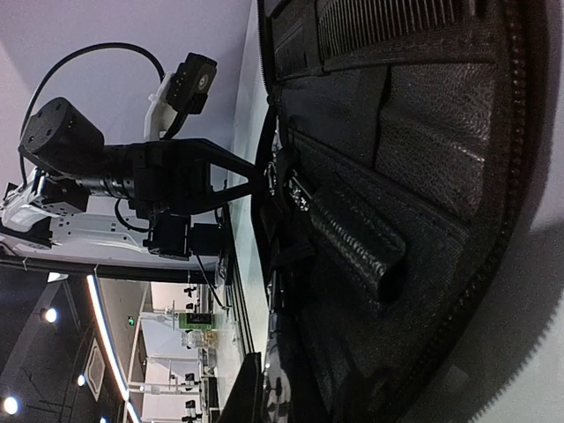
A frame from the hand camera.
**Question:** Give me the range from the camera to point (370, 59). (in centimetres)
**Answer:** 8.7 cm

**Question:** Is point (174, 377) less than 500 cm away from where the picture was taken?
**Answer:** yep

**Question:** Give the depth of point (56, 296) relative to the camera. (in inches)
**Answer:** 148.8 in

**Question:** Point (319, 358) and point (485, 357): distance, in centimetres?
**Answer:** 8.7 cm

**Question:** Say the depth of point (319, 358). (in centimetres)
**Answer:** 12.5 cm

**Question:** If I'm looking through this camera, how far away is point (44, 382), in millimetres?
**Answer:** 3038 mm

